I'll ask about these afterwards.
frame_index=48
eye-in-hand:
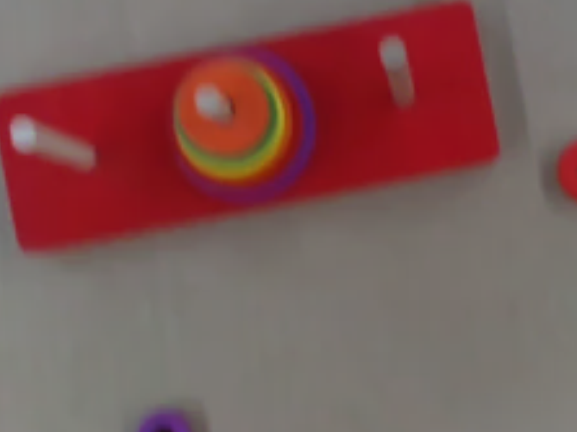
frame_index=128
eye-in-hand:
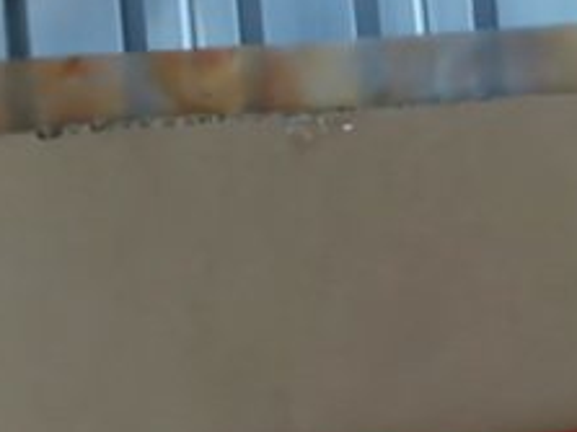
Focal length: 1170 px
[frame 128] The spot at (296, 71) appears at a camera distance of 40.3 centimeters.
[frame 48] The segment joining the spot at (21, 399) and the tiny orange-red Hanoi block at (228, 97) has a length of 15.0 centimeters.
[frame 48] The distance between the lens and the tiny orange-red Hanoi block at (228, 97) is 38.5 centimeters.
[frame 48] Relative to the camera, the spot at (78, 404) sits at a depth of 44.7 centimeters.
